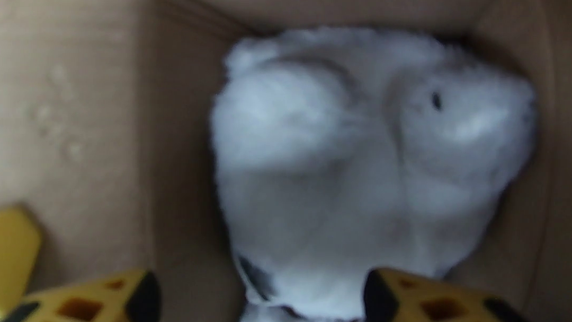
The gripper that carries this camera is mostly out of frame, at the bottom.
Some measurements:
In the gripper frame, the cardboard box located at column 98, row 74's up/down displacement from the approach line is 4.8 cm up.
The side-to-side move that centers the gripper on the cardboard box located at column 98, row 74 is 5.7 cm to the left.
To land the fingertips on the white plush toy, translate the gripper 3.2 cm to the right, 2.4 cm up and 3.6 cm forward.
